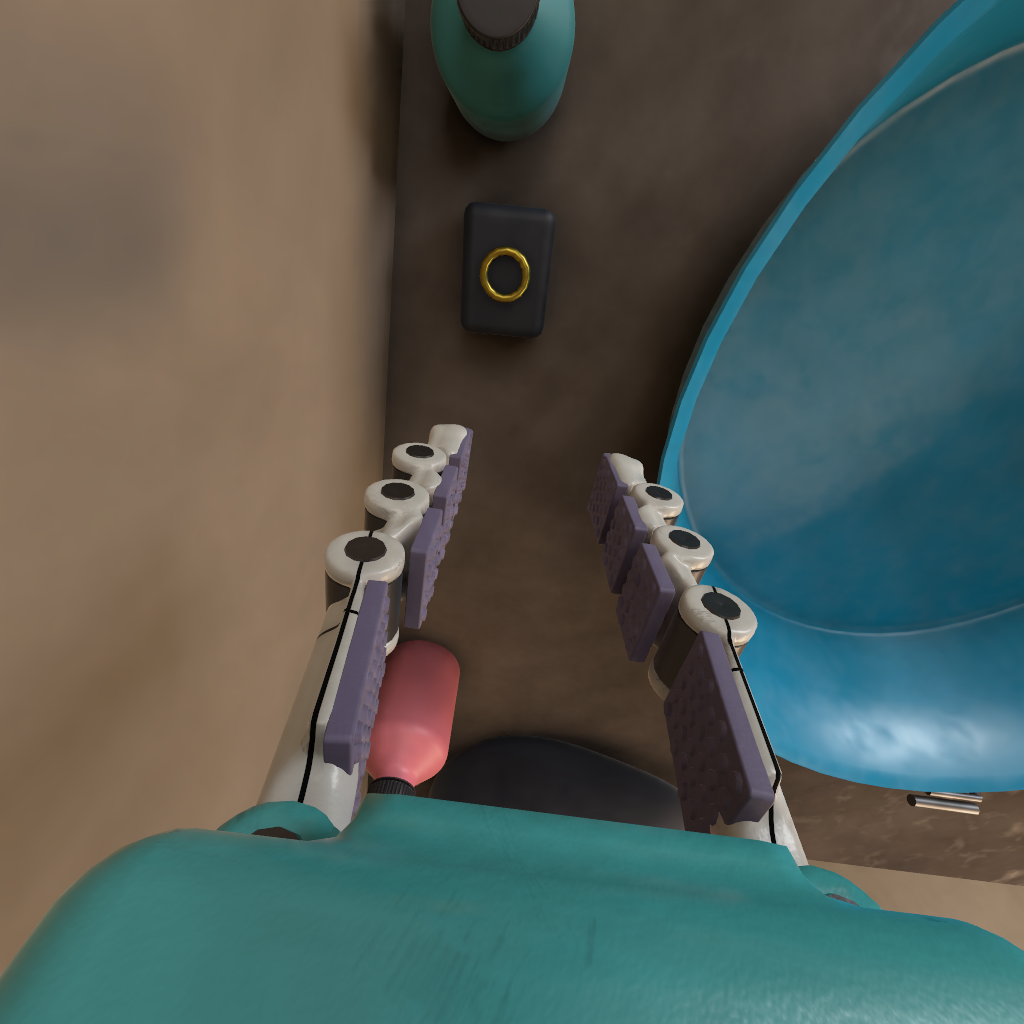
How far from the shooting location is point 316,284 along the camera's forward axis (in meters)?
0.280

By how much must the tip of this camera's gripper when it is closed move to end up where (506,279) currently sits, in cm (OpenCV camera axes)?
(-1.1, -19.0, 25.5)

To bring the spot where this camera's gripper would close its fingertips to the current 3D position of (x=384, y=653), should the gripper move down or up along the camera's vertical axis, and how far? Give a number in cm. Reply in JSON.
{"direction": "down", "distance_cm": 3.2}

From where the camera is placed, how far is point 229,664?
251 millimetres

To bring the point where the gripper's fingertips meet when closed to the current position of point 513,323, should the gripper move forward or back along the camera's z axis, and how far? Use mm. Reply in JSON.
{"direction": "forward", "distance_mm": 272}

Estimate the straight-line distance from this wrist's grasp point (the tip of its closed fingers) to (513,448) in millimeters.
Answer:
382

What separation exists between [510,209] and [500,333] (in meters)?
0.094

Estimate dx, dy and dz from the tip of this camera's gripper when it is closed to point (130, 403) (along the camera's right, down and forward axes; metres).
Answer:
(-0.128, -0.030, 0.004)

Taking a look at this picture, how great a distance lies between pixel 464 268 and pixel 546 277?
69mm

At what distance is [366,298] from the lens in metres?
0.379

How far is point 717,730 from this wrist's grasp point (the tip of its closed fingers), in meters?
0.088

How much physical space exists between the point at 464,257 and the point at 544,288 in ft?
0.233

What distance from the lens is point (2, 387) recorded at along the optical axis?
0.113 metres

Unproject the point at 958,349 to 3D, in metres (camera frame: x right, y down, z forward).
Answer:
(0.422, -0.154, 0.456)

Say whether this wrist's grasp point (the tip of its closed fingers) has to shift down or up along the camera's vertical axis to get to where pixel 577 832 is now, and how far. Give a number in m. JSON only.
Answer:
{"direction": "down", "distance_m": 0.036}

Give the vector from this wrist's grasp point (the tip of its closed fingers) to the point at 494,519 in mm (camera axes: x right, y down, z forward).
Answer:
(-27, 14, 421)

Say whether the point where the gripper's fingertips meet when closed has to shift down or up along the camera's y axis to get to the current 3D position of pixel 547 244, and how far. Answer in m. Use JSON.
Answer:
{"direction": "up", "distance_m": 0.213}

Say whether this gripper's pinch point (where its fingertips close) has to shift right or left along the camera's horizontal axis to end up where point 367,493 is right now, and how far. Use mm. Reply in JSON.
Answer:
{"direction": "left", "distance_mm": 40}

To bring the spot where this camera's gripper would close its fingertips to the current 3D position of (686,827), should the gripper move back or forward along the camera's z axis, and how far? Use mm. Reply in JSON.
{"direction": "back", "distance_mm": 70}

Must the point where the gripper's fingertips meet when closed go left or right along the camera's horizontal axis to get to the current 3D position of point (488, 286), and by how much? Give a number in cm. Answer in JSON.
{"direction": "left", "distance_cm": 2.6}
